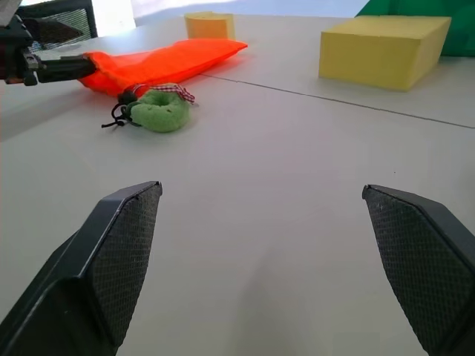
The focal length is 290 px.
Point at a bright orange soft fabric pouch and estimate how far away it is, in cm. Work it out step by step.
Position in the image: (179, 62)
Endpoints: (88, 76), (226, 58)
Apparent size = sqrt((226 - 88)^2 + (76 - 58)^2) = 139 px
True size: about 17.5 cm
Depth = focal length * true size / apparent size = 290 * 17.5 / 139 = 36.5 cm
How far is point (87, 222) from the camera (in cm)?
6.8
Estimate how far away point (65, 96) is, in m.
0.380
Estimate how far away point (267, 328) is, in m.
0.115
